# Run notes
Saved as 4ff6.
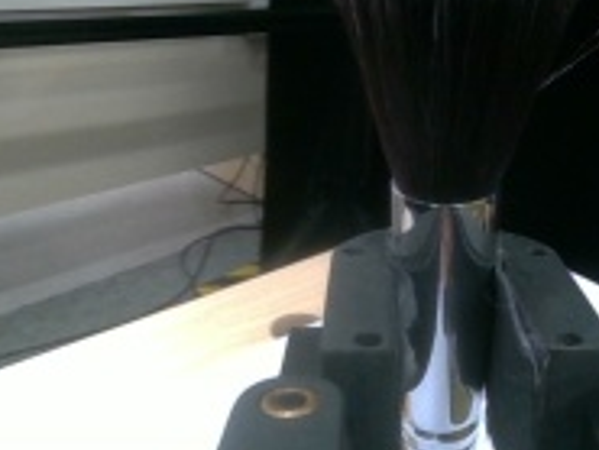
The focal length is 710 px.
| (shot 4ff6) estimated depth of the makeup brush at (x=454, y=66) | 3.0 inches |
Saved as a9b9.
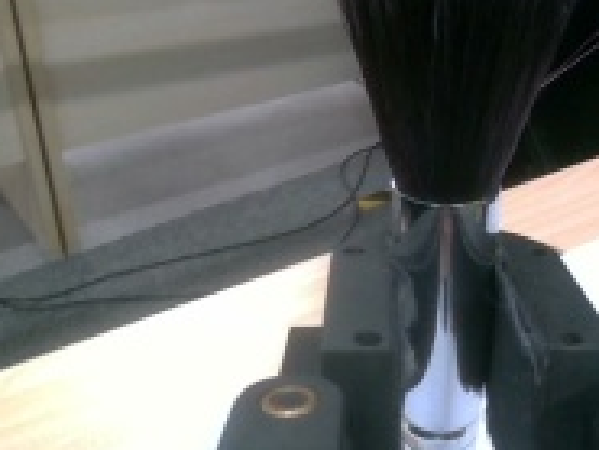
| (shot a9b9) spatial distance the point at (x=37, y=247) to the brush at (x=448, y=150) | 63.5 inches |
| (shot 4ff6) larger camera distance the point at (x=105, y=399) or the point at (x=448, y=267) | the point at (x=105, y=399) |
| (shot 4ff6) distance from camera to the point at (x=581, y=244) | 48.4 inches |
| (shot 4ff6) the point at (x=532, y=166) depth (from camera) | 50.2 inches |
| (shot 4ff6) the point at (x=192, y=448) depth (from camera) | 15.9 inches |
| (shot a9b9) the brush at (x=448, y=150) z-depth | 3.3 inches |
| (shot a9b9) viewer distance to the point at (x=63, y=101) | 55.1 inches |
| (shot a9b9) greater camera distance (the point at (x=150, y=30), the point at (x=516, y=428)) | the point at (x=150, y=30) |
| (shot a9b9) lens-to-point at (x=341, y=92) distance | 79.0 inches |
